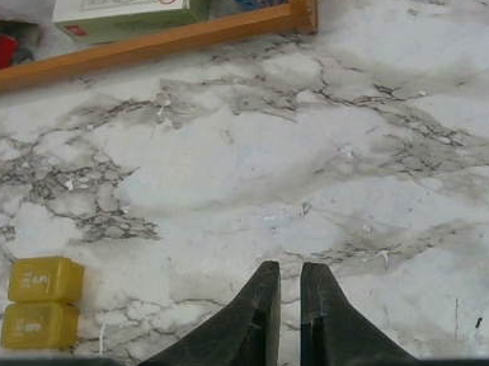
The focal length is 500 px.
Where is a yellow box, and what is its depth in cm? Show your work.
Location: (53, 277)
Opposite edges: (10, 279), (81, 279)
Apparent size = 81 - 10 = 71 px
True size ≈ 4.5 cm
Depth = focal length * true size / apparent size = 500 * 4.5 / 71 = 31.7 cm
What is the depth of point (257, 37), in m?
0.363
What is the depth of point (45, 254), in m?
0.355
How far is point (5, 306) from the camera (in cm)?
35.1
